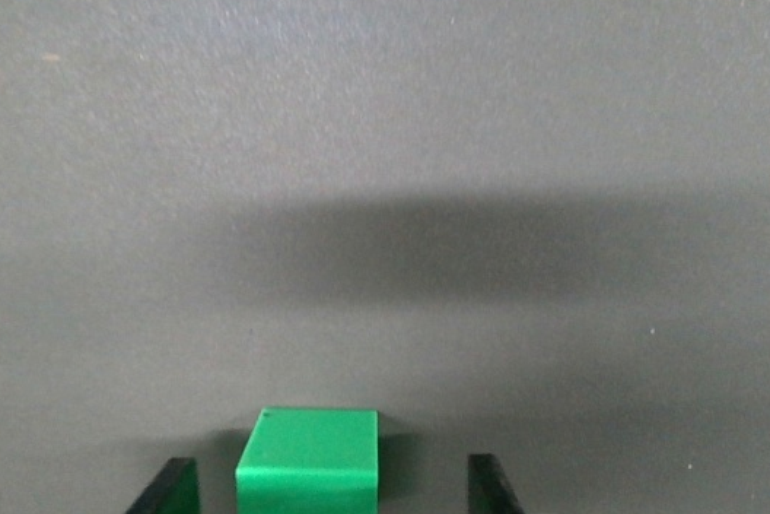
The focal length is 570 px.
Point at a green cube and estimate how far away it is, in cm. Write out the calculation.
Position in the image: (308, 500)
Opposite edges: (236, 499), (378, 499)
Apparent size = 378 − 236 = 142 px
Physical size ≈ 3.5 cm
Distance from the camera = focal length × physical size ÷ apparent size = 570 × 3.5 ÷ 142 = 14.0 cm
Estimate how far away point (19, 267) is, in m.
0.157
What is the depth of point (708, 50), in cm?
14.4
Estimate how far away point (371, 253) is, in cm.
15.6
